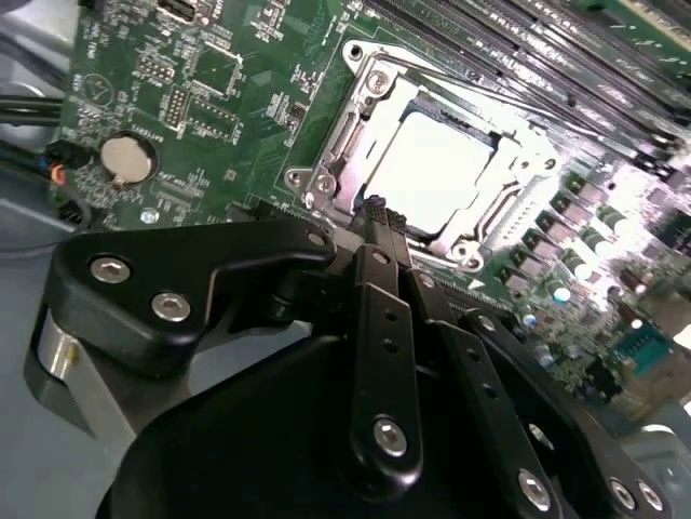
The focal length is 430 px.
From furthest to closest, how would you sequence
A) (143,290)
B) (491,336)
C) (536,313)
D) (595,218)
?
(536,313) > (595,218) > (491,336) > (143,290)

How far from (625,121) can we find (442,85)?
7.7 centimetres

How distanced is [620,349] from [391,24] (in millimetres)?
206

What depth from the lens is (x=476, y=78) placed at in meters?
0.163

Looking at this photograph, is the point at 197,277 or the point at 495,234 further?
the point at 495,234

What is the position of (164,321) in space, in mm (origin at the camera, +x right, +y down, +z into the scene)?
(-29, 10, 68)

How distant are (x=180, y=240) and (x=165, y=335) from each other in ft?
0.086

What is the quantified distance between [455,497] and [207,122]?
0.160 meters

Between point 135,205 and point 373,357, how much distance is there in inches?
6.22

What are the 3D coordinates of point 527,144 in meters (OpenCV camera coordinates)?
(0.076, -0.047, 0.177)

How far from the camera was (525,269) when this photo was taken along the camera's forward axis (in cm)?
20.1

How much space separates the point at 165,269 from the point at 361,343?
38 mm

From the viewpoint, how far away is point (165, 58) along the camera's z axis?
162mm

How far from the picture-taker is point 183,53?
0.161 metres

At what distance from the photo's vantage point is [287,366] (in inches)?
3.02

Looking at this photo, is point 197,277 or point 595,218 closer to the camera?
point 197,277

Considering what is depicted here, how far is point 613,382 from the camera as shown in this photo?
22.3 cm

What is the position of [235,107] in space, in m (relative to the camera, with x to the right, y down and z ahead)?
(-0.043, -0.060, 0.171)

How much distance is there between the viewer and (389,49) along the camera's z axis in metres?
0.159

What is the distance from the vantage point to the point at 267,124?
175mm

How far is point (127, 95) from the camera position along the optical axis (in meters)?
0.169

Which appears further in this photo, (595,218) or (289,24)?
(595,218)

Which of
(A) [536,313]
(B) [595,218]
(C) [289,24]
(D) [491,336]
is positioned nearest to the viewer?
(D) [491,336]
